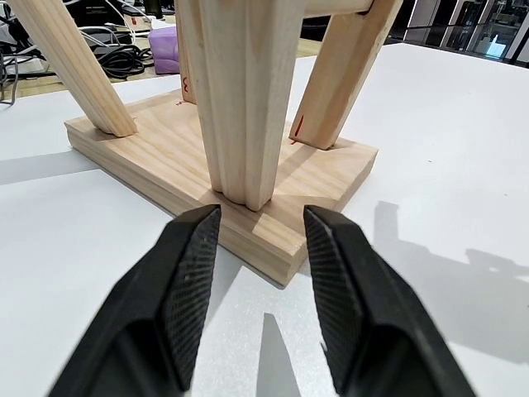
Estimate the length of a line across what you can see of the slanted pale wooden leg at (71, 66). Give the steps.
Actual span ≈ 2.8 cm
Edges: (58, 75), (92, 53)
Apparent span = √((92 − 58)² + (75 − 53)²) = 40 px
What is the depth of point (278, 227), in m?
0.14
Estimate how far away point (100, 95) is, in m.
0.19
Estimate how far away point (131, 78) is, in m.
0.44
